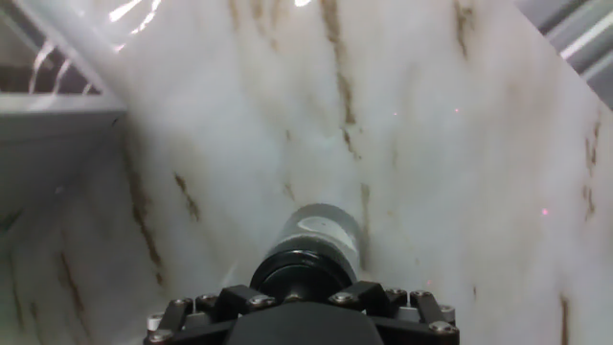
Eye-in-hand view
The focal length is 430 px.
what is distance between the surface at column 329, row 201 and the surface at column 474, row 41 0.160 meters
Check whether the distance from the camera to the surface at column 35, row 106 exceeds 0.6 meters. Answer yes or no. no
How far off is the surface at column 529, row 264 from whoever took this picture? 0.334 meters
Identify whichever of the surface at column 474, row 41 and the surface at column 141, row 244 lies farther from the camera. the surface at column 141, row 244
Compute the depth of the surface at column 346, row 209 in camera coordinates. 0.347 meters
